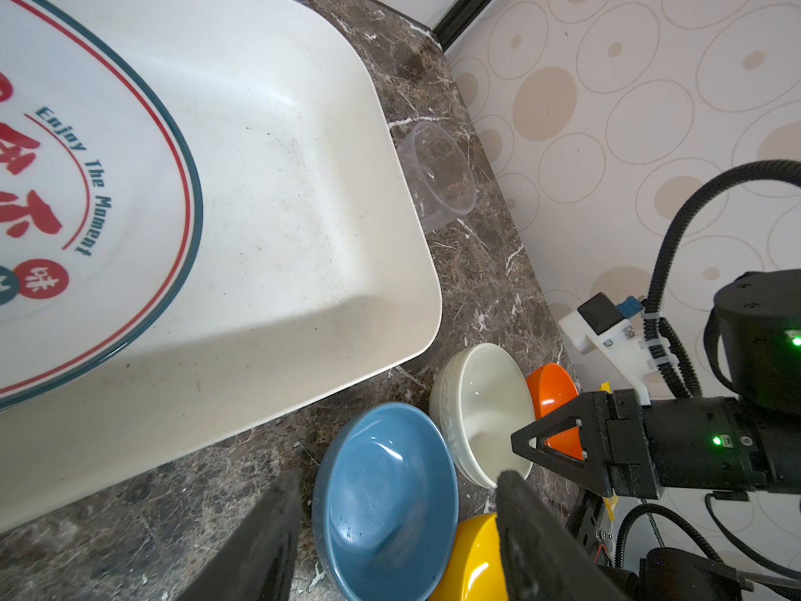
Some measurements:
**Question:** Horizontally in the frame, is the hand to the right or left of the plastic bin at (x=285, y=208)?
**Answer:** right

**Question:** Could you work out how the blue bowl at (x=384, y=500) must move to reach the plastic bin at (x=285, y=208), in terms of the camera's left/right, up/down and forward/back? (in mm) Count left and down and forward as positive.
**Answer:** (+82, -211, +22)

